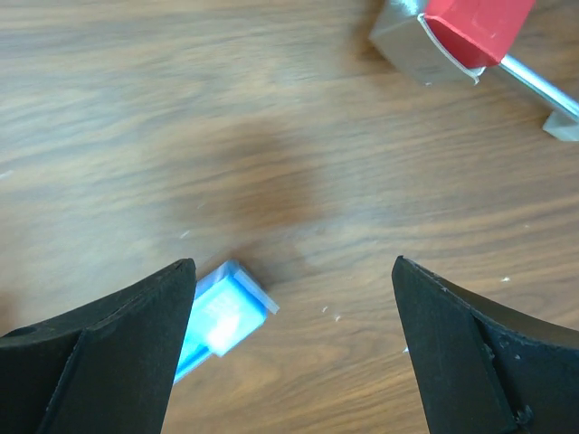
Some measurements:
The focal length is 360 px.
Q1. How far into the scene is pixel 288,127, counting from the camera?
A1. 21.4 cm

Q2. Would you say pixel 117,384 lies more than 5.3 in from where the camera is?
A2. no

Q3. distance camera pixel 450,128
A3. 22.7 cm

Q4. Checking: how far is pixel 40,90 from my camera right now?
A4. 19.2 cm

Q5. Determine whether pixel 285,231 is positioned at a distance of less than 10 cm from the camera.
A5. no

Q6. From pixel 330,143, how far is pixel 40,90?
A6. 16.5 cm

